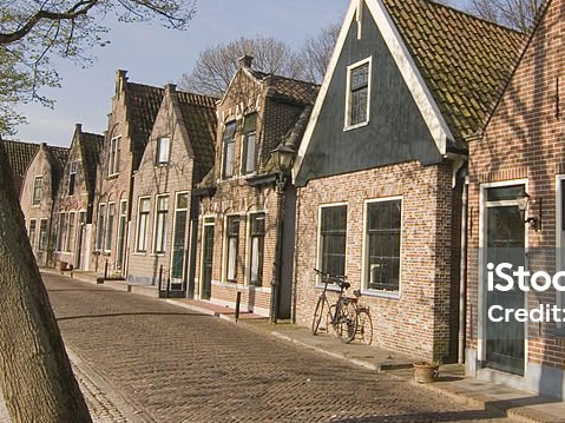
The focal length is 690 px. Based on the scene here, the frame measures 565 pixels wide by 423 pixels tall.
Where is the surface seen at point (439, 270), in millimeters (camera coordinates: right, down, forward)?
(2683, 998, 11631)

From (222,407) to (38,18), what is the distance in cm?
1263

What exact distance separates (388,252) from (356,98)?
357 cm

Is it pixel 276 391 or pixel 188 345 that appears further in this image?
pixel 188 345

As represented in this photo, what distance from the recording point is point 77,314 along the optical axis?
1815 cm

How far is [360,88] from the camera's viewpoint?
14.6m

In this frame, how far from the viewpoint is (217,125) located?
22173mm

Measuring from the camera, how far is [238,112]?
67.8 feet

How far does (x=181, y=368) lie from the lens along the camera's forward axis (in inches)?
441

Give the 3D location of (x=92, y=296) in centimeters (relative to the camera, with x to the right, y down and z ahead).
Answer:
(-605, 269, 2332)

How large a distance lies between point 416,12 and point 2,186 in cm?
1042

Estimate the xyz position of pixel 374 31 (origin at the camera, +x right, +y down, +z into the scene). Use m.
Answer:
(1.91, -3.74, 13.94)

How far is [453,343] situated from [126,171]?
20977mm

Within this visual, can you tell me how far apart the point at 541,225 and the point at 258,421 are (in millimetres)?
4712

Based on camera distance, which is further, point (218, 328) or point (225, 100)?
point (225, 100)

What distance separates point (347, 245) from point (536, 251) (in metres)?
5.46

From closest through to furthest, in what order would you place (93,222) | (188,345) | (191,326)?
(188,345) < (191,326) < (93,222)

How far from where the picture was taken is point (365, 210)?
1398 cm

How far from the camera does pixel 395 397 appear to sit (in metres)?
9.68

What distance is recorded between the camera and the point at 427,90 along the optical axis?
12073 mm

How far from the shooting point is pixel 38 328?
233 inches

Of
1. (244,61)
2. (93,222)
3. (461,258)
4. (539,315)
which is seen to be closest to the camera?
(539,315)

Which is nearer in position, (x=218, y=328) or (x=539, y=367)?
(x=539, y=367)
